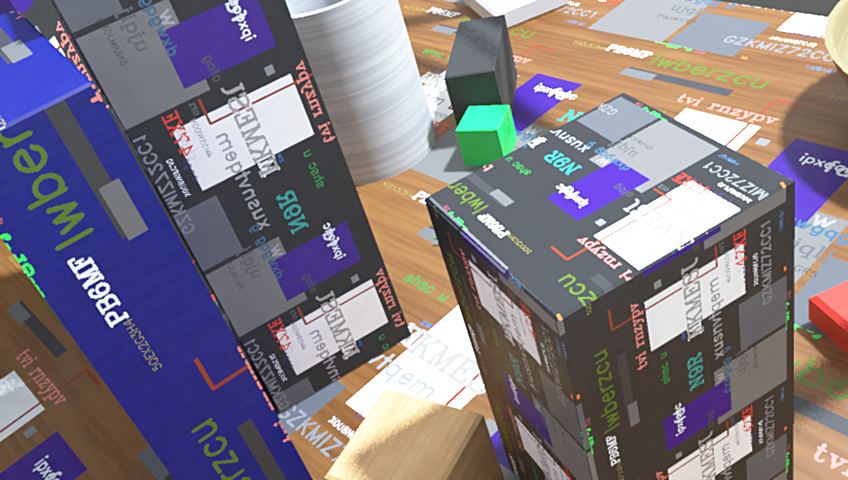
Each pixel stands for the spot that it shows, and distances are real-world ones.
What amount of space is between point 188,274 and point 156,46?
0.075 metres

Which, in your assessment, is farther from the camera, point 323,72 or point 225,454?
point 323,72

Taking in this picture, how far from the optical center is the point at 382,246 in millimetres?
446

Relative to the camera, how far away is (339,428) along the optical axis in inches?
14.07

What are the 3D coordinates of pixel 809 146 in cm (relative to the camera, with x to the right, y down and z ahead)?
(18.6, -4.5, 42.0)

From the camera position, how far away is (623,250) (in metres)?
0.206

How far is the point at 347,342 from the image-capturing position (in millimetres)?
372

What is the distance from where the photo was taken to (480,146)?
1.542 ft

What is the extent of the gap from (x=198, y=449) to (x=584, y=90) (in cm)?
32.1

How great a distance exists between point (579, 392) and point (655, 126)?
8.0 centimetres

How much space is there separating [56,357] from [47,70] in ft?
0.807

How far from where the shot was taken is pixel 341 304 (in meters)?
0.361

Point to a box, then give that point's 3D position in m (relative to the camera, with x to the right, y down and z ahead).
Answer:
(629,300), at (0.048, 0.014, 0.203)

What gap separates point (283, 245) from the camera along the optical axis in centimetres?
33.4

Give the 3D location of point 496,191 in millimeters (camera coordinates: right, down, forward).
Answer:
(20, -13, 238)

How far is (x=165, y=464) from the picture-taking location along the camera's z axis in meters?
0.286

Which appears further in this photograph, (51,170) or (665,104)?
(665,104)

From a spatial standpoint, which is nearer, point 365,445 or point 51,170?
point 51,170
